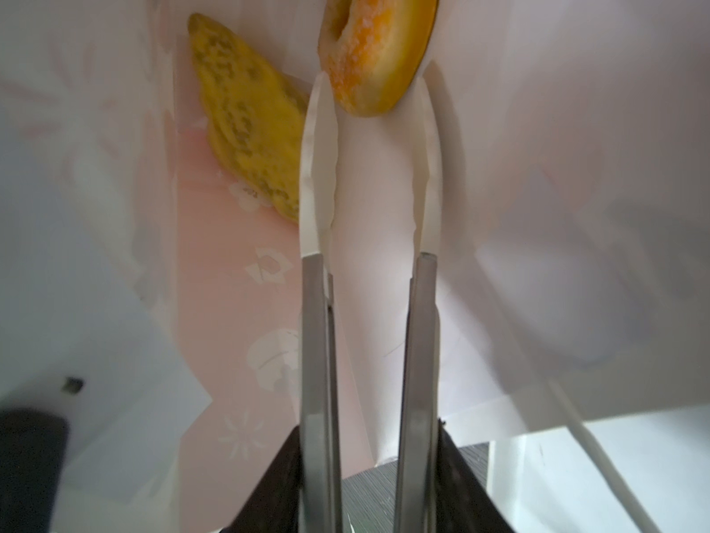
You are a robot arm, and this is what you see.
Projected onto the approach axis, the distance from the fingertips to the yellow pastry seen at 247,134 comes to 0.14 metres.
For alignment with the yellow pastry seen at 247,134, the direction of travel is left.
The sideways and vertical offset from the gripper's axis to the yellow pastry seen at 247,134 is 0.07 metres to the left and 0.07 metres up.
